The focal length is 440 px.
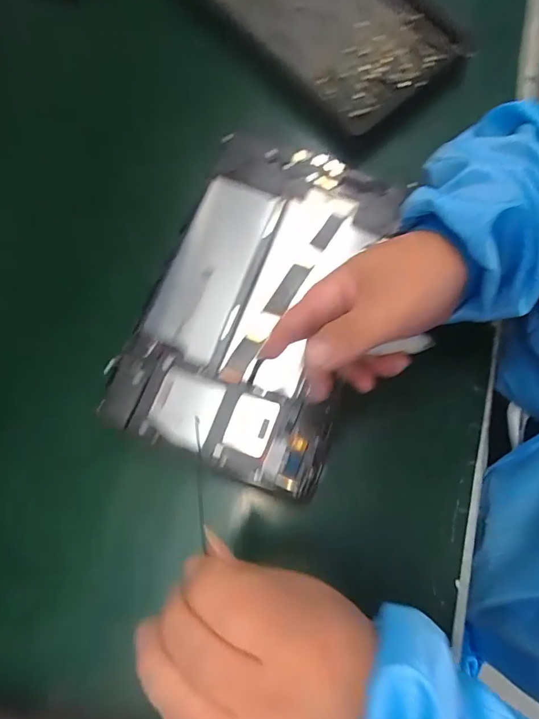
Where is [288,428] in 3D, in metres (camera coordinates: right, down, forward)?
(0.017, 0.048, 0.290)

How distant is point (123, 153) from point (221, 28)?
13.6cm

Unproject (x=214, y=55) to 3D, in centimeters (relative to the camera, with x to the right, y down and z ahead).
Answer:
(-3.9, -24.7, 38.0)

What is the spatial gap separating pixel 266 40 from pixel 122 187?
0.192 m

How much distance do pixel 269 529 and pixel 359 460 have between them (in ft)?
0.302

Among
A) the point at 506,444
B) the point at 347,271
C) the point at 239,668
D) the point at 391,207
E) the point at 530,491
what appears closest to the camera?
the point at 239,668

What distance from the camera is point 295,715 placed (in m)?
0.146

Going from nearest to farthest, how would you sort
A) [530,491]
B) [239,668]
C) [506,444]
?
[239,668]
[530,491]
[506,444]

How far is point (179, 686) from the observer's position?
0.153 m

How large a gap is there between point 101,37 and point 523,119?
347 mm

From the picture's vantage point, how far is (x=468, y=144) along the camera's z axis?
10.80 inches

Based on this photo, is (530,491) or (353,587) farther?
(353,587)

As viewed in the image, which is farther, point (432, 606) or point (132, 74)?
point (132, 74)

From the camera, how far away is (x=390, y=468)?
350 millimetres

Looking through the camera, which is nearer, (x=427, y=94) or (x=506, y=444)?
(x=506, y=444)

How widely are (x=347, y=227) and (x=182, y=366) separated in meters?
0.157

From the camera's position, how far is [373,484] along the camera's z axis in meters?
0.350

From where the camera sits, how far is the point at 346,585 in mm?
323

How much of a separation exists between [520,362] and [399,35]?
307 mm

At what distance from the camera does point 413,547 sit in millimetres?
326

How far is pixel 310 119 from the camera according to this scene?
377 millimetres

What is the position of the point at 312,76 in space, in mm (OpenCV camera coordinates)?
(42, -236, 379)

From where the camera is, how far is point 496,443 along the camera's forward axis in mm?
307
